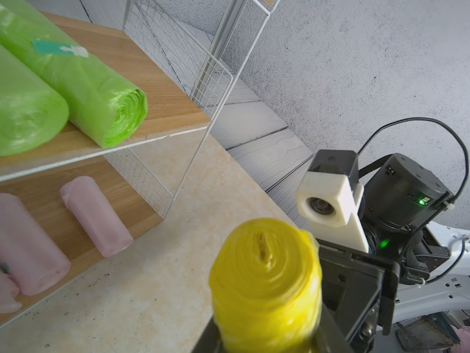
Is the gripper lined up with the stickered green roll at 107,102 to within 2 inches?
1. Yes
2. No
2

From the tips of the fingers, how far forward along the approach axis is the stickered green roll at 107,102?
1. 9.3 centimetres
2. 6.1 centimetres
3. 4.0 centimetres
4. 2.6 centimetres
1

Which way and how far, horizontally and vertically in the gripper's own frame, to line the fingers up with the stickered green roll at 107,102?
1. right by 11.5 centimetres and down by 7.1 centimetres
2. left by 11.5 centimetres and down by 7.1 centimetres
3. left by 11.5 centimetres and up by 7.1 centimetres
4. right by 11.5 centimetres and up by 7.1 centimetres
3

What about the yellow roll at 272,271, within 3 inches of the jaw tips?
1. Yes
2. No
1

